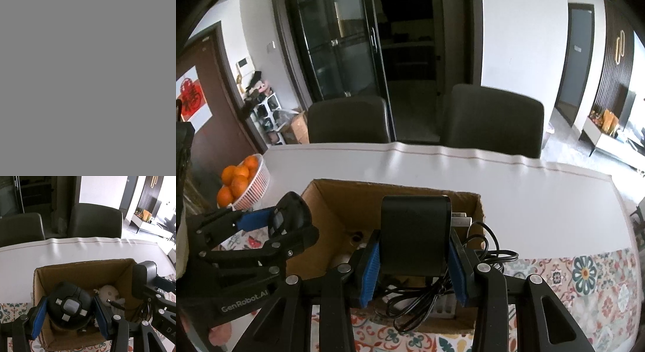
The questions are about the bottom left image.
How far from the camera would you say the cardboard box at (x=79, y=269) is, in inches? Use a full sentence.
From the lens, the cardboard box at (x=79, y=269) is about 8.4 in away.

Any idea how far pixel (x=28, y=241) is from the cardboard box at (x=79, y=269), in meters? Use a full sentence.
From pixel (x=28, y=241) to the cardboard box at (x=79, y=269) it is 0.394 m.

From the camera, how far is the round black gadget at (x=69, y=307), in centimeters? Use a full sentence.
The round black gadget at (x=69, y=307) has a depth from the camera of 9.3 cm.

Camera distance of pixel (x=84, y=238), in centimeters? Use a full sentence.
The z-distance from the camera to pixel (x=84, y=238) is 50.3 cm.

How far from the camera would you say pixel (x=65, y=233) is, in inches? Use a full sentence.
Pixel (x=65, y=233) sits 64.3 in from the camera.

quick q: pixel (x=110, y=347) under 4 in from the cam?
no

